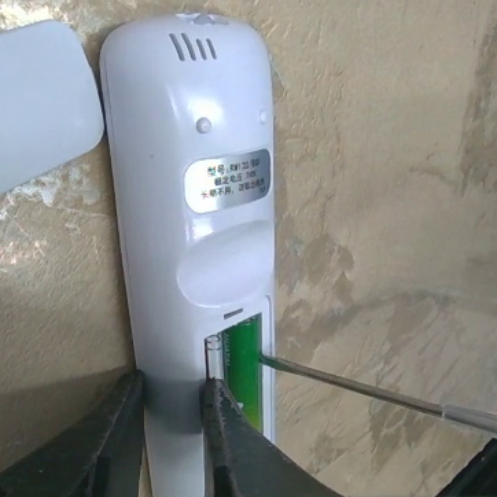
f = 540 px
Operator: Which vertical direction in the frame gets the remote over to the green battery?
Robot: Down.
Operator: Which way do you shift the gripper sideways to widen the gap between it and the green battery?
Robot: Left.
